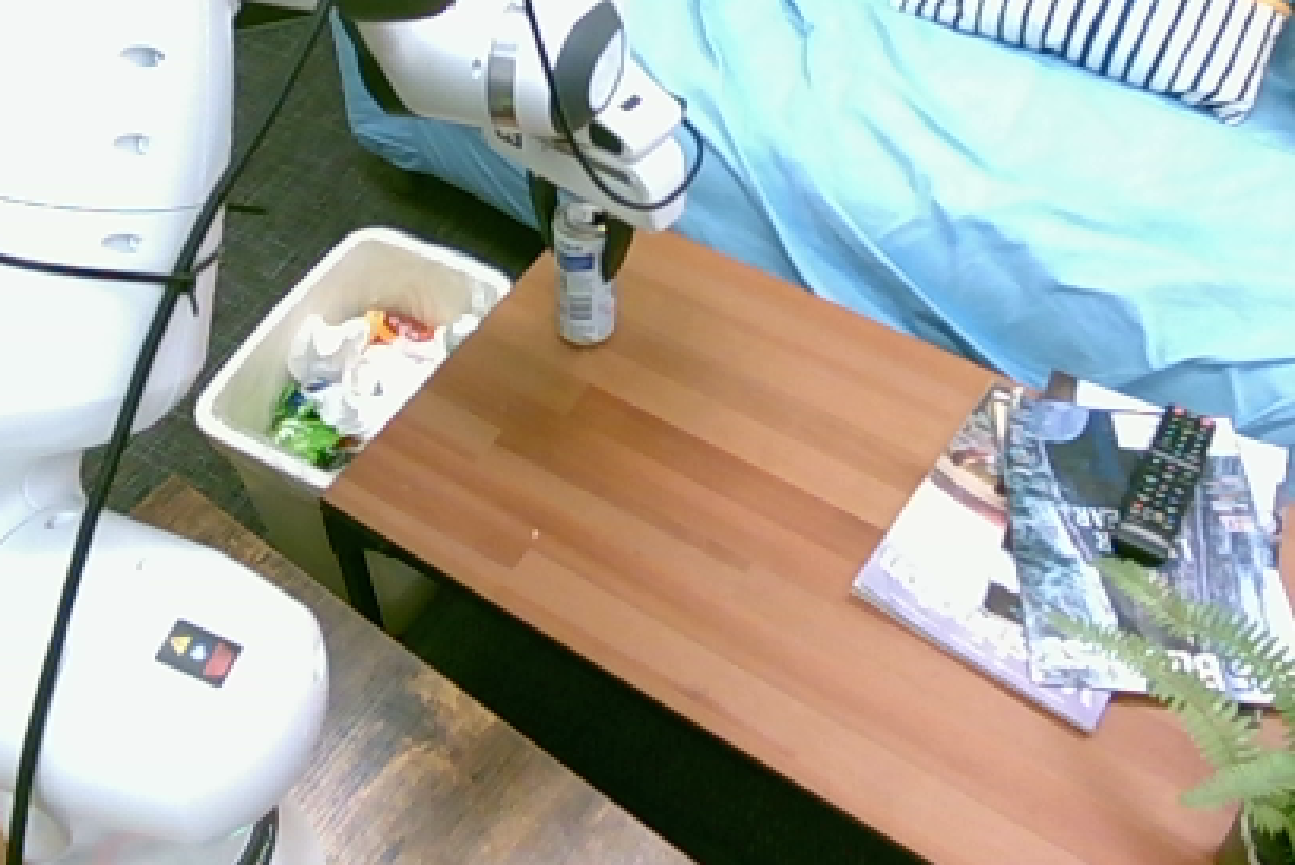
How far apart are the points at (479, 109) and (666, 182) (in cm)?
18.5
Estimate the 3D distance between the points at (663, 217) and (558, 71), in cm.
20.3
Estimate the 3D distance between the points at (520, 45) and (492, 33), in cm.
2.3
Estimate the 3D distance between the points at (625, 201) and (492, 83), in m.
0.199
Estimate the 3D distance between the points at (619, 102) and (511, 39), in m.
0.146
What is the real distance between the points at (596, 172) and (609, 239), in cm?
7.6
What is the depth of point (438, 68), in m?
0.862
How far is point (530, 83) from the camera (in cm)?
84.6
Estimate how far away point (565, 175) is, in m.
1.054
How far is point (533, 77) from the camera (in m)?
0.844
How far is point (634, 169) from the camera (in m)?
0.970
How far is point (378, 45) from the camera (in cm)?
83.3
